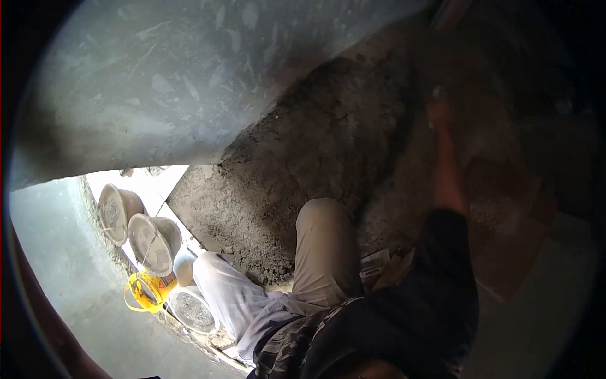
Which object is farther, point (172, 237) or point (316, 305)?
point (172, 237)

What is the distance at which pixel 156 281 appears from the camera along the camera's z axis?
56.7 centimetres

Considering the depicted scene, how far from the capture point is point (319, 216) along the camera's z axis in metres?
0.420

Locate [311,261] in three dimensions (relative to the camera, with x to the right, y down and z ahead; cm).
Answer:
(0.8, 14.5, 42.8)

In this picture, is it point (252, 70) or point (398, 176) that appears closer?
point (252, 70)

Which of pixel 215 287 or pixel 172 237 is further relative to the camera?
pixel 172 237

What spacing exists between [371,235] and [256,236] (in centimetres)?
44.4

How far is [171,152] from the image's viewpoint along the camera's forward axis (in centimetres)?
31.2

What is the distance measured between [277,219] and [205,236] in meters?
0.316

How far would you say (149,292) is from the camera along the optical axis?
611 mm

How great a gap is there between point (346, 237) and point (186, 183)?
2.045 feet

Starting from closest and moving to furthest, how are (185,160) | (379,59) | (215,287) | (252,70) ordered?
(252,70), (185,160), (215,287), (379,59)

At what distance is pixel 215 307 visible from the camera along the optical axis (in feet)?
1.494

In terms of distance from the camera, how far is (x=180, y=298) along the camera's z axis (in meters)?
0.614

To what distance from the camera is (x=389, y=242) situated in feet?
2.424

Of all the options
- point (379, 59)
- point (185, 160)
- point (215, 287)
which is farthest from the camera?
point (379, 59)

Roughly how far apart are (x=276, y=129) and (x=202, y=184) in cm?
34.3

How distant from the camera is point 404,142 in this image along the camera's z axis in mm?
661

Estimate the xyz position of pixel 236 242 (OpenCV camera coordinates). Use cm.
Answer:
(-27.3, 16.9, 69.1)

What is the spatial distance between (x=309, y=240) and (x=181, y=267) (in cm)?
70.1

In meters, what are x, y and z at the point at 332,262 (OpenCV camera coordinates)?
(0.053, 0.141, 0.408)

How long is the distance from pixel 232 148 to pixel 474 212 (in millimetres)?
888

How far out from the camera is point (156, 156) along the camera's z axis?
0.902ft
